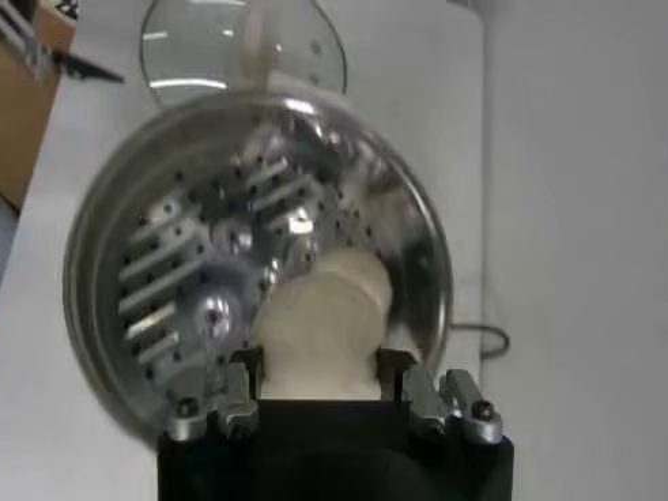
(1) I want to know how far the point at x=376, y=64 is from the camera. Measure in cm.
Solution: 67 centimeters
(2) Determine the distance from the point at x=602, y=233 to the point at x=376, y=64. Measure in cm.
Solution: 38 centimeters
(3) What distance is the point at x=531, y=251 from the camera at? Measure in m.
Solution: 0.57 meters
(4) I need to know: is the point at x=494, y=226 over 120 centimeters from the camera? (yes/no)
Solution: No
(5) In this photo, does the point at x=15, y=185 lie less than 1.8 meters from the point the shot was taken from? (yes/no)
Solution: Yes
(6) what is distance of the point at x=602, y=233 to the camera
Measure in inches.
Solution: 19 inches
